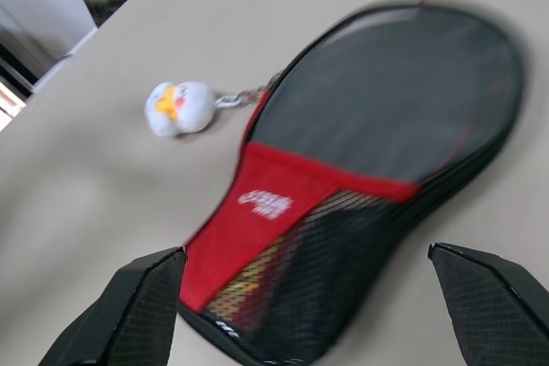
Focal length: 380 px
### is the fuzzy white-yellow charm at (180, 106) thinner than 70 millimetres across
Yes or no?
Yes.

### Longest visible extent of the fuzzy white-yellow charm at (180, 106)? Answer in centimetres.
close to 6.2 centimetres

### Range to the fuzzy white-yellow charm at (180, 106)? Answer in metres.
0.321 metres or so.

